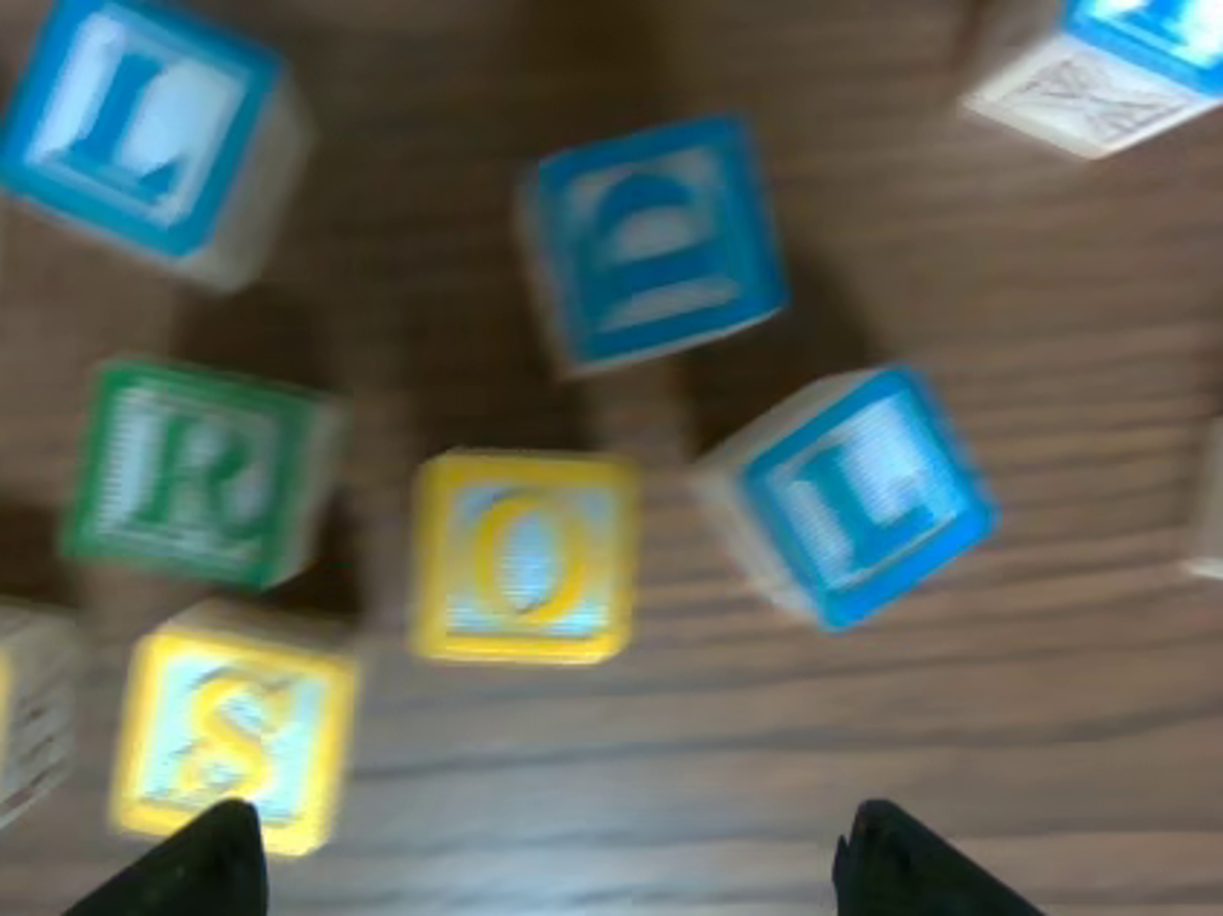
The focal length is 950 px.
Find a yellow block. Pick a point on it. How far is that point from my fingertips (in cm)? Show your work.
Where the fingertips would meet: pixel (536, 856), depth ~ 9.5 cm
Yellow block: pixel (523, 511), depth ~ 13.7 cm
Ahead = object depth - fingertip depth = 13.7 - 9.5 = 4.2 cm
Right of the fingertips ~ -0.2 cm
Down from the fingertips ~ -3.5 cm
Distance = sqrt(ahead**2 + right**2 + down**2) = sqrt(4.2**2 + (-0.2)**2 + (-3.5)**2) = 5.5 cm
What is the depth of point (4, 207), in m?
0.158
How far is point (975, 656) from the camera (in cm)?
17.7
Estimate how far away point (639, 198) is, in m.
0.136
